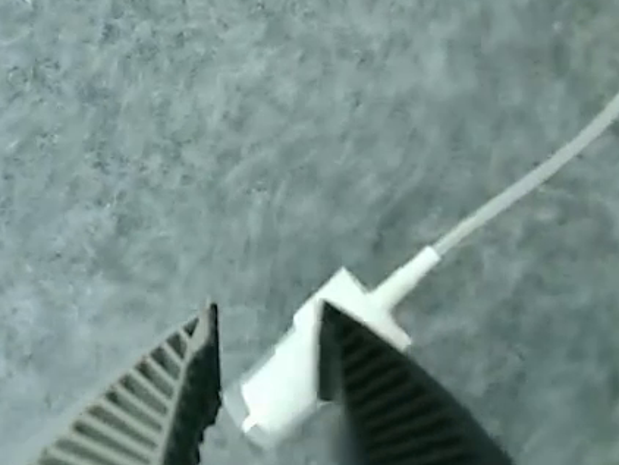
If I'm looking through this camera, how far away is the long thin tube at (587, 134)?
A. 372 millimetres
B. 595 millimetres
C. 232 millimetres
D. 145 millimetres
D.
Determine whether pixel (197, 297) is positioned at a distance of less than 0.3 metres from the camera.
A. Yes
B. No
A.
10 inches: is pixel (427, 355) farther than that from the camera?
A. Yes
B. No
B.
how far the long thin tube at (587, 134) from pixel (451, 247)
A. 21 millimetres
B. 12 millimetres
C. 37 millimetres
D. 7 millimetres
C.
